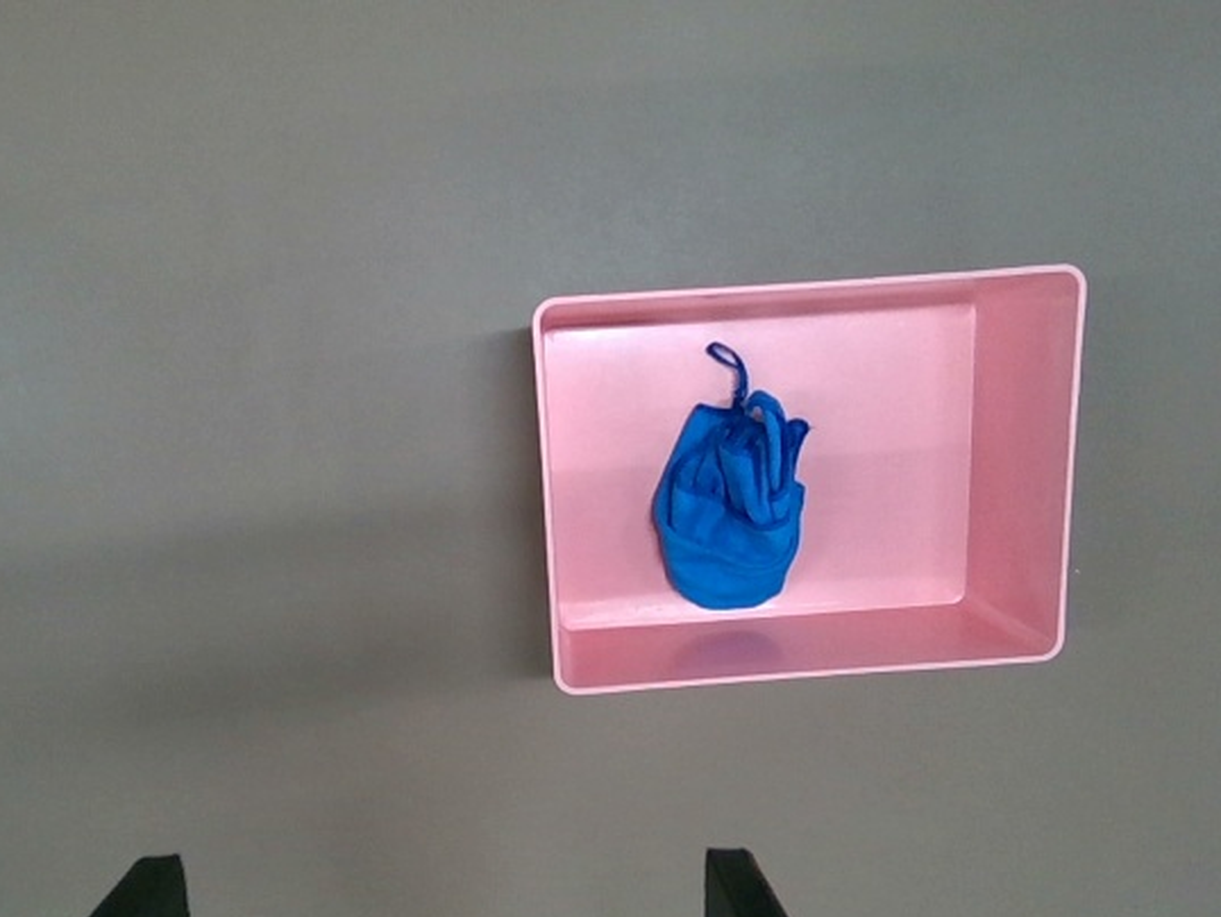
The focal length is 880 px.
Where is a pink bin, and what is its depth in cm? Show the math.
Position in the image: (936, 384)
Endpoints: (545, 497), (1073, 463)
Size in pixels = √((1073 − 545)² + (497 − 463)²) = 529 px
Real size ≈ 33.3 cm
Distance = focal length × real size ÷ size in pixels = 880 × 33.3 ÷ 529 = 55.4 cm
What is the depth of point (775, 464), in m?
0.589
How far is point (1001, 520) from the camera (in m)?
0.594
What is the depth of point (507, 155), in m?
0.575
